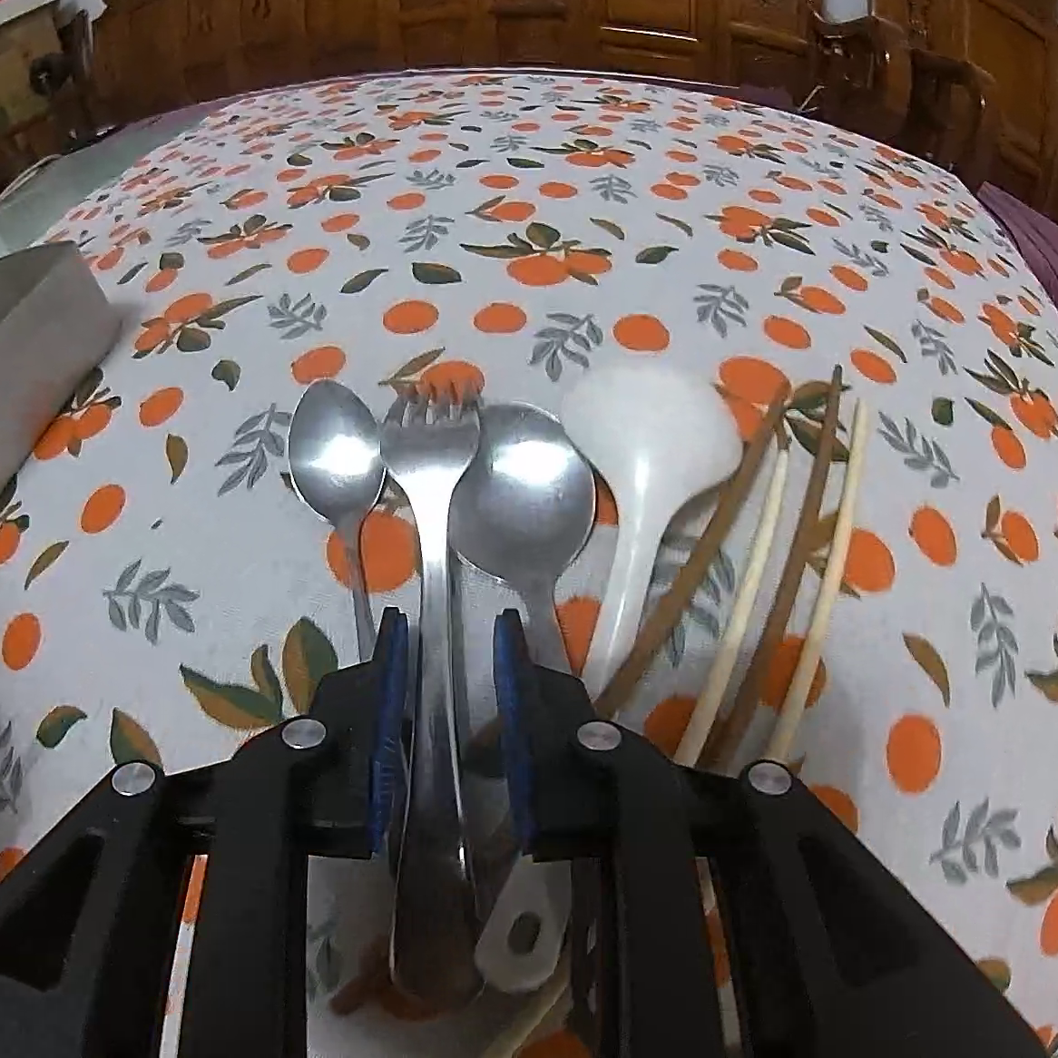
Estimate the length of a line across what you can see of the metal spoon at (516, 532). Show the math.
True span ≈ 3.5 cm
Opposite edges: (450, 522), (584, 544)
Span in pixels = √((584 − 450)² + (544 − 522)²) = 136 px
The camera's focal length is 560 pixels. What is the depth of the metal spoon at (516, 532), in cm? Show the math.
Distance from the camera = focal length × true span ÷ span in pixels = 560 × 3.5 ÷ 136 = 14.4 cm
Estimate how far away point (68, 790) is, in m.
0.114
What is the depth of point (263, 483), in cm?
17.0
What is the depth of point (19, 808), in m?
0.109
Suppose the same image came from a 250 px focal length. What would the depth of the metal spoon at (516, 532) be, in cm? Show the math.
Distance from the camera = focal length × true span ÷ span in pixels = 250 × 3.5 ÷ 136 = 6.4 cm
